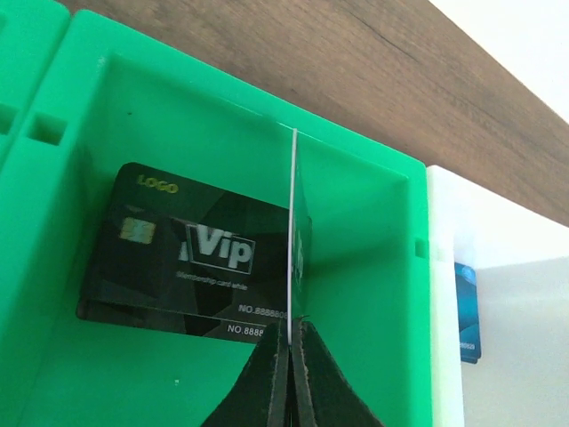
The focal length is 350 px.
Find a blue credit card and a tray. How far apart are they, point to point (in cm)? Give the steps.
Blue credit card: at (468, 312), depth ≈ 20.7 cm
Tray: at (54, 133), depth ≈ 7.8 cm
Gap in the image plane ≈ 17.8 cm
Depth gap = 20.7 - 7.8 = 12.9 cm
Distance = sqrt(gap in the image plane^2 + depth gap^2) = sqrt(17.8^2 + 12.9^2) = 22.0 cm
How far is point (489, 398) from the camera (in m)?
0.196
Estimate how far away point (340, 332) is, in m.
0.137
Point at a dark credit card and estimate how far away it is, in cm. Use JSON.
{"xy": [187, 249], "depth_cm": 13.6}
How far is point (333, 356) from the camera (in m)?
0.137
